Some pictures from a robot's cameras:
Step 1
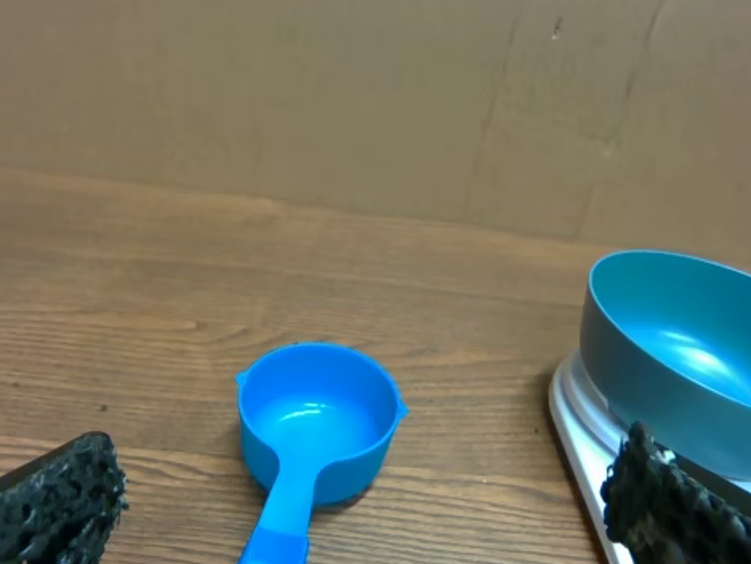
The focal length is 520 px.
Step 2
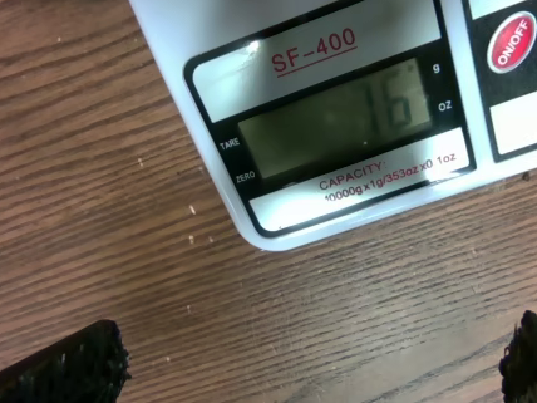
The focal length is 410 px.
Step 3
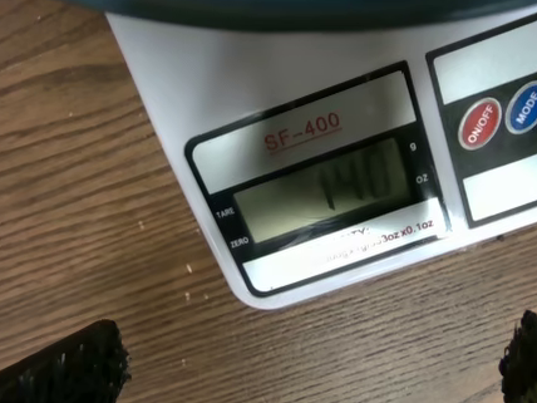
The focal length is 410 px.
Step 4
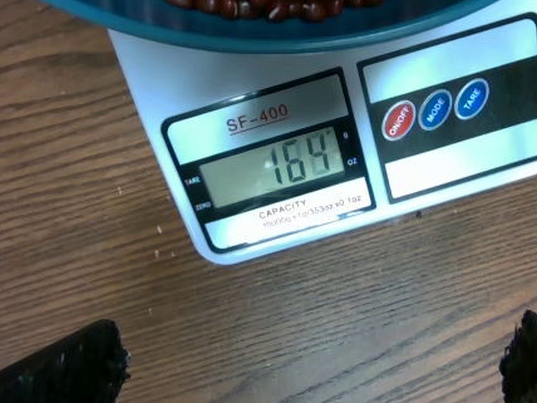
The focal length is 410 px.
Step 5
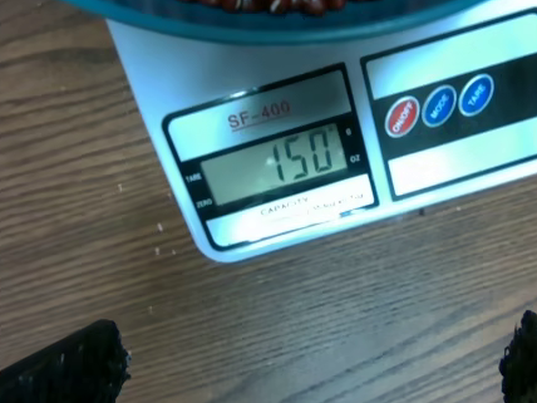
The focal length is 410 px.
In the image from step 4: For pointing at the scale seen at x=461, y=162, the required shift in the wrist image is up.
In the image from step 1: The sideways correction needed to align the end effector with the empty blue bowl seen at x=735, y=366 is 25.2 cm right.
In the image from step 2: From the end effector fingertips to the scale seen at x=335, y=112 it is 6.0 cm.
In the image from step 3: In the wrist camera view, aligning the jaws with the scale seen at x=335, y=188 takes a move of 0.4 cm right and 2.1 cm up.
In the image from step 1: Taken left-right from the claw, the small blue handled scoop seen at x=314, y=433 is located 3.6 cm left.
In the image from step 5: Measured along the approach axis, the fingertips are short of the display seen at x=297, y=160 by 7.4 cm.
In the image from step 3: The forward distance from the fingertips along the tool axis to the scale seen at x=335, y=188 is 4.2 cm.
